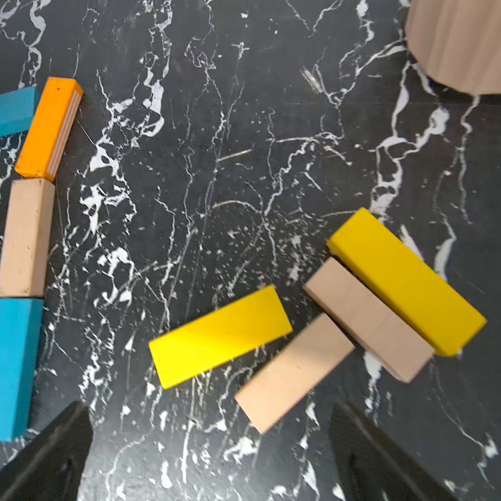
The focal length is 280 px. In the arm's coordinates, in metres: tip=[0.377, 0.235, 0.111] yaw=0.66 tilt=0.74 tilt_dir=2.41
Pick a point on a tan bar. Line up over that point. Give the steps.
Tan bar: pixel (24, 238)
Going straight down, the gripper lands at: (236, 374)
Gap right in the picture ≈ -0.162 m
Gap up in the picture ≈ 0.090 m
Picture right, in the arm's axes = (cos(yaw), sin(yaw)) = (cos(0.66), sin(0.66)) = (0.790, 0.613)
Picture up, in the arm's axes = (-sin(yaw), cos(yaw)) = (-0.613, 0.790)
Move = gap right * picture right + gap up * picture up = -0.162 * (0.790, 0.613) + 0.090 * (-0.613, 0.790) = (-0.183, -0.028) m
Goal = tip + move = (0.377, 0.235) + (-0.183, -0.028) = (0.194, 0.207) m
Distance to move = sqrt((-0.183)^2 + (-0.028)^2) = 0.185 m
Lined up before moving (within 0.02 m)? 0.185 >= 0.02, so no
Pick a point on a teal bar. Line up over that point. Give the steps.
Teal bar: pixel (8, 369)
Going straight down, the gripper lands at: (236, 374)
Gap right in the picture ≈ -0.160 m
Gap up in the picture ≈ 0.000 m
Picture right, in the arm's axes = (cos(yaw), sin(yaw)) = (cos(0.66), sin(0.66)) = (0.790, 0.613)
Picture up, in the arm's axes = (-sin(yaw), cos(yaw)) = (-0.613, 0.790)
Move = gap right * picture right + gap up * picture up = -0.160 * (0.790, 0.613) + 0.000 * (-0.613, 0.790) = (-0.126, -0.098) m
Goal = tip + move = (0.377, 0.235) + (-0.126, -0.098) = (0.251, 0.137) m
Distance to move = sqrt((-0.126)^2 + (-0.098)^2) = 0.160 m
Lined up before moving (within 0.02 m)? 0.160 >= 0.02, so no
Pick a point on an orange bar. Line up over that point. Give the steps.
Orange bar: pixel (49, 127)
Going straight down, the gripper lands at: (236, 374)
Gap right in the picture ≈ -0.154 m
Gap up in the picture ≈ 0.182 m
Picture right, in the arm's axes = (cos(yaw), sin(yaw)) = (cos(0.66), sin(0.66)) = (0.790, 0.613)
Picture up, in the arm's axes = (-sin(yaw), cos(yaw)) = (-0.613, 0.790)
Move = gap right * picture right + gap up * picture up = -0.154 * (0.790, 0.613) + 0.182 * (-0.613, 0.790) = (-0.233, 0.049) m
Goal = tip + move = (0.377, 0.235) + (-0.233, 0.049) = (0.144, 0.284) m
Distance to move = sqrt((-0.233)^2 + 0.049^2) = 0.238 m
Lined up before moving (within 0.02 m)? 0.238 >= 0.02, so no
